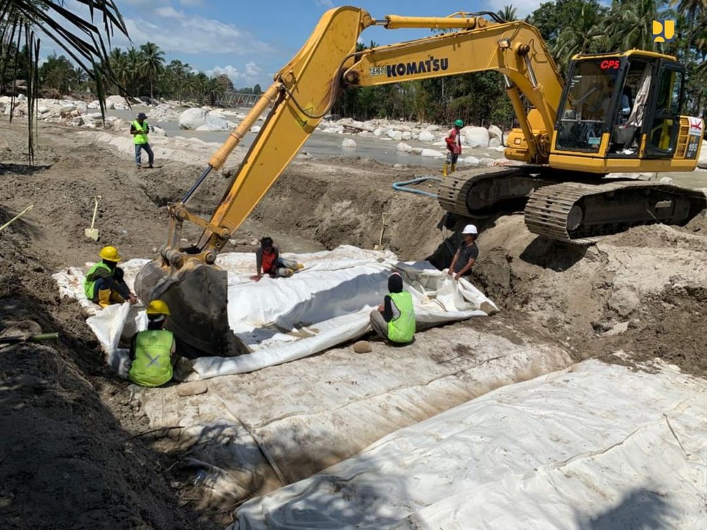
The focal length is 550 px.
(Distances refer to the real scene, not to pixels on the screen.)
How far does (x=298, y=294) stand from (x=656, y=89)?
599cm

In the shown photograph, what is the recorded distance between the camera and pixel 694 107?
40.6 meters

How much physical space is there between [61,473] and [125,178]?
11.8 m

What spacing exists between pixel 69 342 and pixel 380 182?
9.40 m

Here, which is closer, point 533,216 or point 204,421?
point 204,421

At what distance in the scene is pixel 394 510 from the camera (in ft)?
12.3

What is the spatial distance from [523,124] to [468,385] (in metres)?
4.99

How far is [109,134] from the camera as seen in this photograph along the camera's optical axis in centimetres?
2273

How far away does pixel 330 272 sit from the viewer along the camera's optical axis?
8.74 metres

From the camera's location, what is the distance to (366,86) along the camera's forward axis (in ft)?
21.7

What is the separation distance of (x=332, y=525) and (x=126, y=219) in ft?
30.4

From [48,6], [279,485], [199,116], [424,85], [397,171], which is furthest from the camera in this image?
[424,85]

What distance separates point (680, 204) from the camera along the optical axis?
9766 millimetres

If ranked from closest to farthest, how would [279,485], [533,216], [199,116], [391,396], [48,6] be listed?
[48,6] → [279,485] → [391,396] → [533,216] → [199,116]

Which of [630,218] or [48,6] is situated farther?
[630,218]

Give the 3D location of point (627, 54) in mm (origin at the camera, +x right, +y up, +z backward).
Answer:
(3850, 2958, -7785)

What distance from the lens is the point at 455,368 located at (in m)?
6.49

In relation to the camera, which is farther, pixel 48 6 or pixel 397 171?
pixel 397 171

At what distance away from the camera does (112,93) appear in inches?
111

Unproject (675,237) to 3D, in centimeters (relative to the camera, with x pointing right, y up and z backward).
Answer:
(494, 43, -850)

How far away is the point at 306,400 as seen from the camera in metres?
5.40

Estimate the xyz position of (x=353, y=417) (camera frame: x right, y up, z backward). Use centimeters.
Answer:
(0, -145, -525)

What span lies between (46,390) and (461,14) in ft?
22.2
